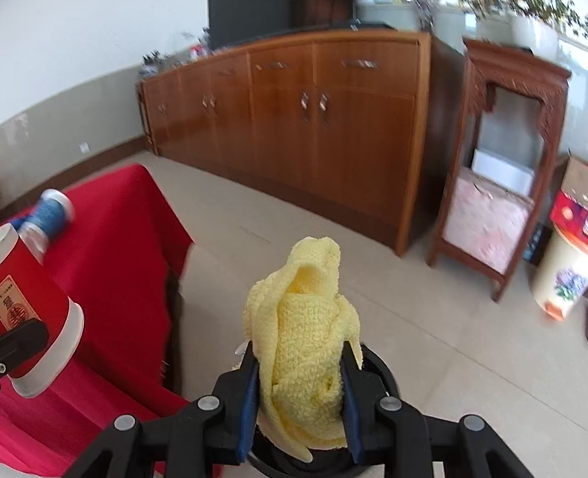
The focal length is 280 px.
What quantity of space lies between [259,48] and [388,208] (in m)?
0.853

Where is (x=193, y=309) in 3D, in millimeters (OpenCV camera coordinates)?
(-310, 210, 810)

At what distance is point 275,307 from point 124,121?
123.37 inches

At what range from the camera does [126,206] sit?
0.454 metres

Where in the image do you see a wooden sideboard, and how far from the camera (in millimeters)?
(294, 120), 1067 millimeters

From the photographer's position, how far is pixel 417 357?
63.6 centimetres

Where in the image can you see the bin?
(379, 374)

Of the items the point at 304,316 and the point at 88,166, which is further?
the point at 88,166

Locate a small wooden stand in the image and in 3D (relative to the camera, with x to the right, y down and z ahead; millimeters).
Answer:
[506,166], at (707, -272, 733)

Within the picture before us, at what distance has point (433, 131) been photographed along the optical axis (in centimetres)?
77.8

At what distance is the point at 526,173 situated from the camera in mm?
682

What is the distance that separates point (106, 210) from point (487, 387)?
3.048 ft

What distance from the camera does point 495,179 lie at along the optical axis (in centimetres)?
78.2

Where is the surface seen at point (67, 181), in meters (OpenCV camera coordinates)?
(-2.283, -0.673, 2.147)

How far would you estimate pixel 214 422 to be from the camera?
0.065 metres

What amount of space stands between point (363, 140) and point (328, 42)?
0.376 meters

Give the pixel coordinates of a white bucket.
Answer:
[564, 275]

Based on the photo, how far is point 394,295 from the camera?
82.8cm

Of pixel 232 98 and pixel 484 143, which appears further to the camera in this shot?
pixel 232 98

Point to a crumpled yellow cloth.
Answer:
(305, 355)

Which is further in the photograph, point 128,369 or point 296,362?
point 128,369

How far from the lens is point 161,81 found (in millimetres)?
1714
